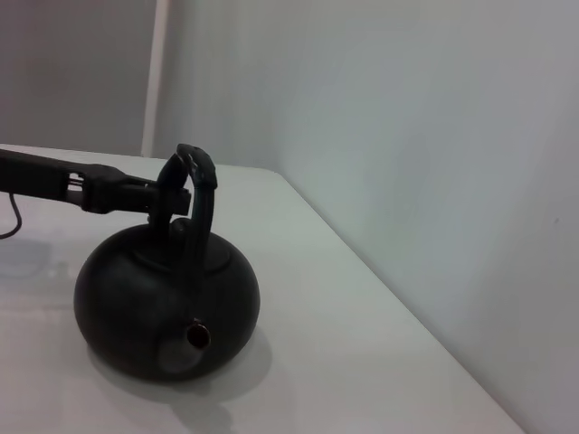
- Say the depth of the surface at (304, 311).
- 50.5 centimetres
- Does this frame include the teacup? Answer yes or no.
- No
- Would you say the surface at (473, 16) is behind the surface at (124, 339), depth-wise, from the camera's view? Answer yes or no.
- Yes
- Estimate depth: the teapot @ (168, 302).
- 33.4 centimetres
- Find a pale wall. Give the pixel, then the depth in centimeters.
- (406, 136), 55.6 centimetres
